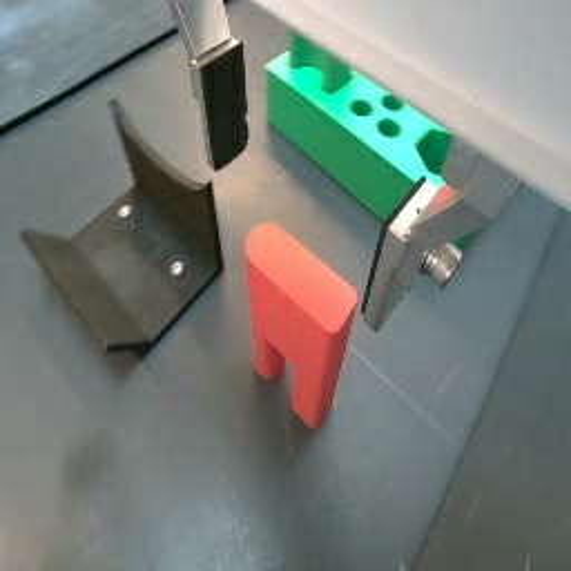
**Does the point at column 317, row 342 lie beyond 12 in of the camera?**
no

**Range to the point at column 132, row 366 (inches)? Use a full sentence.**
The z-distance from the camera to the point at column 132, row 366 is 10.4 in.

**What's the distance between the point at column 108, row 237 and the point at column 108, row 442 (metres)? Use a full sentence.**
The distance of the point at column 108, row 237 from the point at column 108, row 442 is about 0.139 m.

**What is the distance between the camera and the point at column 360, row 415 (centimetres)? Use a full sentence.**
The point at column 360, row 415 has a depth from the camera of 24.7 cm.

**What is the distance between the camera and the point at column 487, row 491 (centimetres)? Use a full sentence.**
The point at column 487, row 491 lies at roughly 20.2 cm from the camera.

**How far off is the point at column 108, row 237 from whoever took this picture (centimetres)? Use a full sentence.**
From the viewpoint of this photo, the point at column 108, row 237 is 31.0 cm away.

